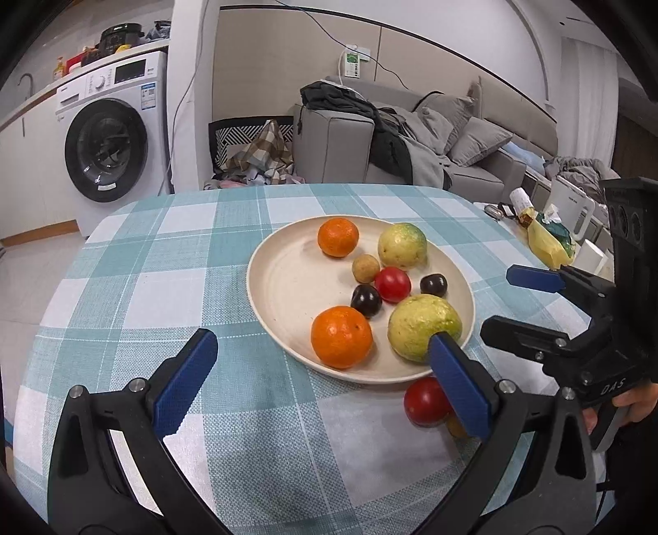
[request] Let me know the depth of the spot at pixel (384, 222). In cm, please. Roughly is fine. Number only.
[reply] 28
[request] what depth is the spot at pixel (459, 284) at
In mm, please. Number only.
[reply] 213
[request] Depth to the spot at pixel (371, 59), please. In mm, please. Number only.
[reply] 1224
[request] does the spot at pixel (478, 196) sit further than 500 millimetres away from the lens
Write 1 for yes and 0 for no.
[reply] 1
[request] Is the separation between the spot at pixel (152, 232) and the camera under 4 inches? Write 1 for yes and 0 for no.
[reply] 0
